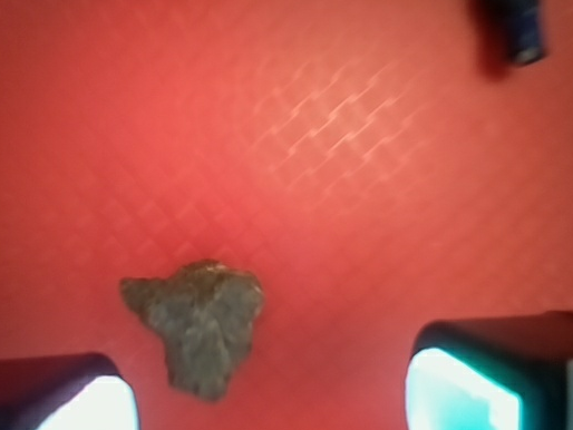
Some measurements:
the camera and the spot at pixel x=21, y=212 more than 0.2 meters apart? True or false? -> False.
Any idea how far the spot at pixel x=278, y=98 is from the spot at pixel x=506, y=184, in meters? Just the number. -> 0.080
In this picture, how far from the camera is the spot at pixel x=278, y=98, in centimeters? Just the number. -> 11.4
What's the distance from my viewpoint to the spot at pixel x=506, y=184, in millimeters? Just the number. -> 120
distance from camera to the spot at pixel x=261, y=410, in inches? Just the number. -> 4.6
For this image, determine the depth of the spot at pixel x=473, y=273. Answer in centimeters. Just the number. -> 12.1
